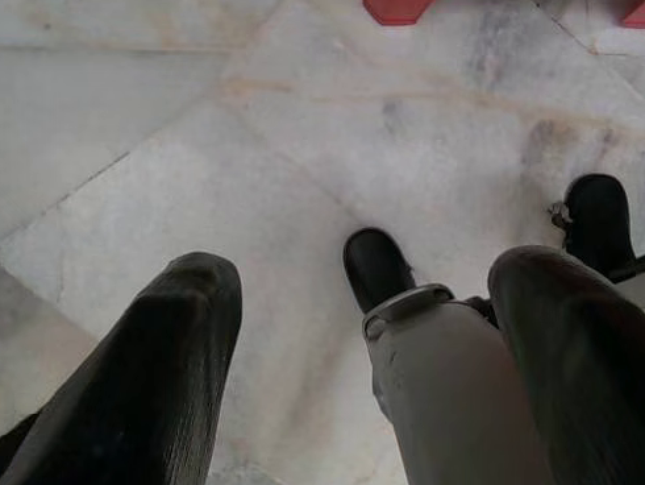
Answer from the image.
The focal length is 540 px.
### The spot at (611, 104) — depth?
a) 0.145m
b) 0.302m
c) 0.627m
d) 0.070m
c

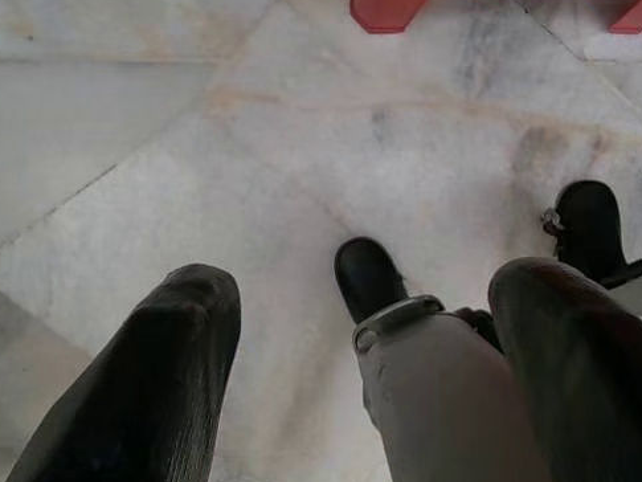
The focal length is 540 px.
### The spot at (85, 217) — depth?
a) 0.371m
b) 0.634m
b

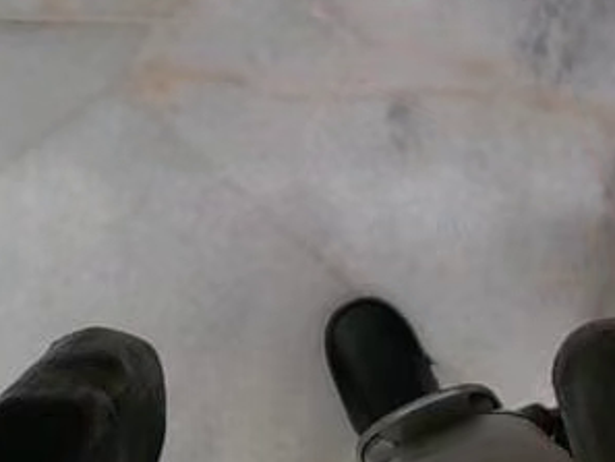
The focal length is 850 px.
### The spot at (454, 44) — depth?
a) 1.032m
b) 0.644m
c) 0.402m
b

